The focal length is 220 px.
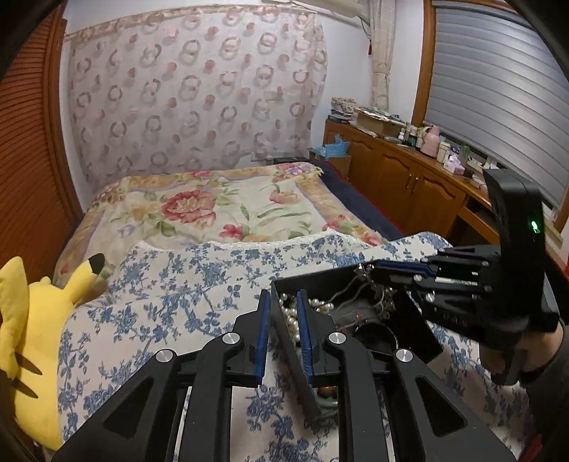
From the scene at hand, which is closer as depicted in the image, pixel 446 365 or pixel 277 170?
pixel 446 365

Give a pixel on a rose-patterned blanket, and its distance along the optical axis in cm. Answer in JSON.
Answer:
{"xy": [220, 210], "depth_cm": 90.4}

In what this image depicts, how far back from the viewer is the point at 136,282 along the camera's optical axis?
0.465 meters

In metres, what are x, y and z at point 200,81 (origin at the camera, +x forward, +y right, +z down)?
(1.315, -0.674, -1.284)

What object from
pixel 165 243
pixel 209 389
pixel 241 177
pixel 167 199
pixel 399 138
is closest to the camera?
pixel 209 389

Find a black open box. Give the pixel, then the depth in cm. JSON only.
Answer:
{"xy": [320, 281], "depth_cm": 21.7}

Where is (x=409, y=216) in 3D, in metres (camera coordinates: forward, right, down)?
(1.349, 0.873, -0.173)

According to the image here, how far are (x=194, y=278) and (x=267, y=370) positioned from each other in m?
0.395

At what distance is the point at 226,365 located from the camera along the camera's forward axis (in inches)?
2.55

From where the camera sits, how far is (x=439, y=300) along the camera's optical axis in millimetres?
120

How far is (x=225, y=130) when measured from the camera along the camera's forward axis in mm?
1674

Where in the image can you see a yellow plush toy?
[32,327]

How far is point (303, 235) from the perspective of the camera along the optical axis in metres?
0.807

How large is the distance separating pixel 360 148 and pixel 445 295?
1.793 metres

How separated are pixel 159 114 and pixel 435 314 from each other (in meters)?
1.972

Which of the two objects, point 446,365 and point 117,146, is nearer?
point 446,365

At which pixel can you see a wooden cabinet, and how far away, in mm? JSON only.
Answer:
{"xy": [402, 174], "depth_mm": 1320}

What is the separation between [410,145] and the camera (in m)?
1.443

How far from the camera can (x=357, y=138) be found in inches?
64.25

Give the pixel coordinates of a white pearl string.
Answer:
(290,318)

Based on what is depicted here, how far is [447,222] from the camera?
3.508ft

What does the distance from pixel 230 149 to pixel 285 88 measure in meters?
0.742
